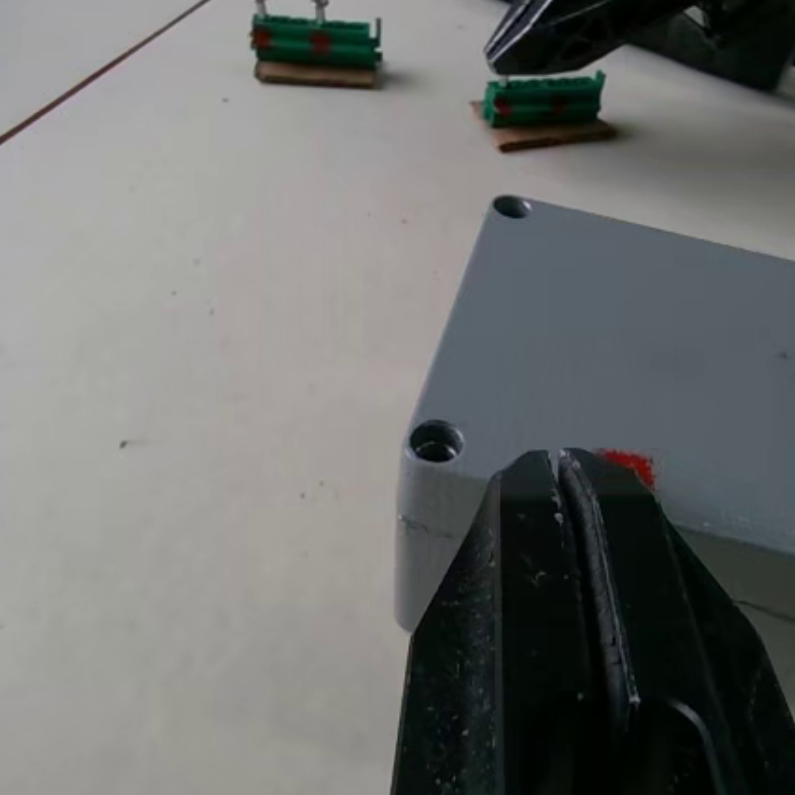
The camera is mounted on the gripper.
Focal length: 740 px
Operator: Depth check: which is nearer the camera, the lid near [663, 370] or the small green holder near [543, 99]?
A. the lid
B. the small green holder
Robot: A
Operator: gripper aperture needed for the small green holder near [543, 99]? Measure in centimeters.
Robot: 1.6 centimeters.
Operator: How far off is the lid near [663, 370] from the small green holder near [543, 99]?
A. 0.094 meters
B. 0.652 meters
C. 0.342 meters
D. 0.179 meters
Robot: D
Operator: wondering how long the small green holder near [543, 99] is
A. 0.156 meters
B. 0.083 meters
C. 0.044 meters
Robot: C
